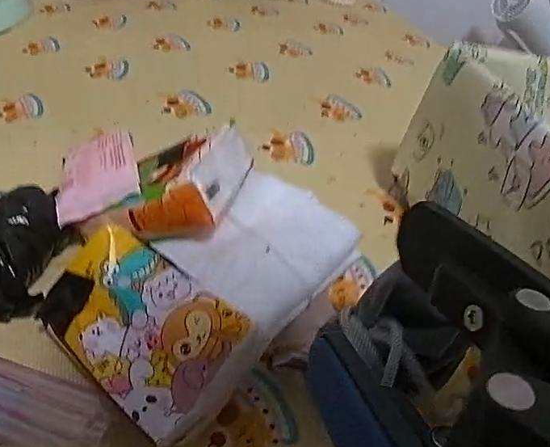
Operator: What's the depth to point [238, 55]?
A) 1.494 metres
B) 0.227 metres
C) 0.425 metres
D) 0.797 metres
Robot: C
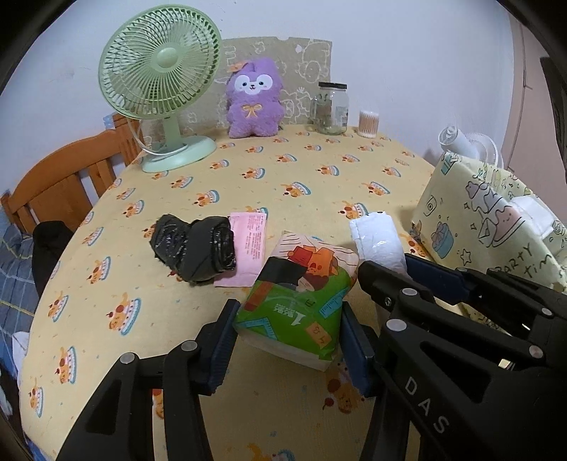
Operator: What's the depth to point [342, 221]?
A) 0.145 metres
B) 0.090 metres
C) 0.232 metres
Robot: C
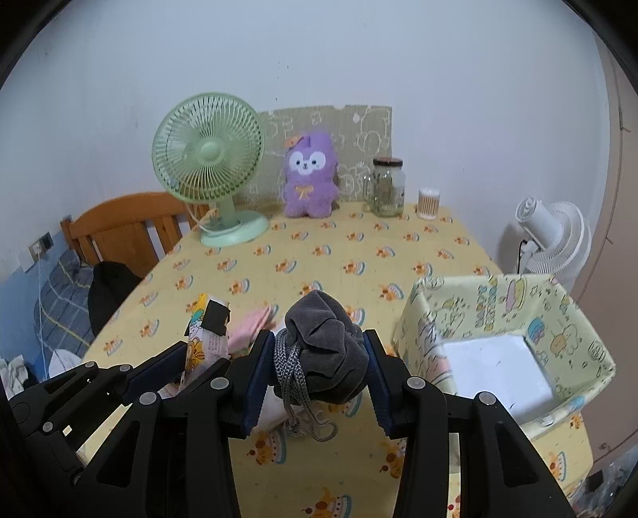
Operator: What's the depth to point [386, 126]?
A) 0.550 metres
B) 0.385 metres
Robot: A
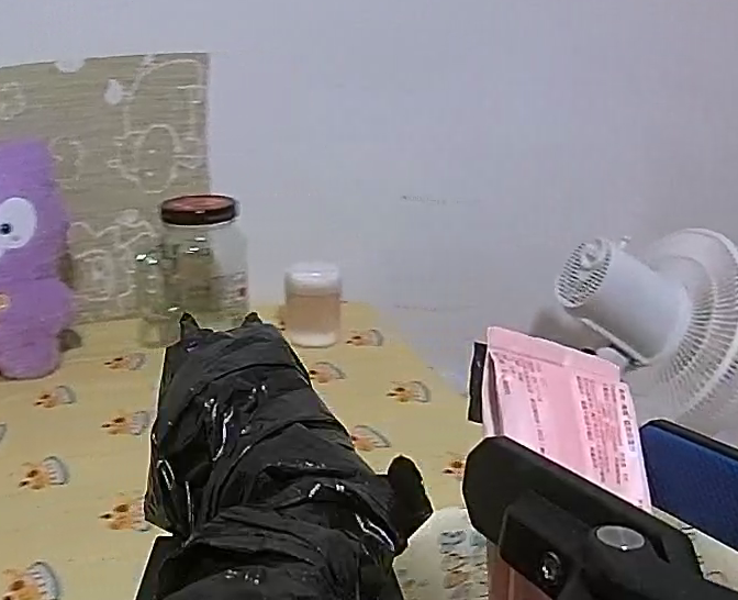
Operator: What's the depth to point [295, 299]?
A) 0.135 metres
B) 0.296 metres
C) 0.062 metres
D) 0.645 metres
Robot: D
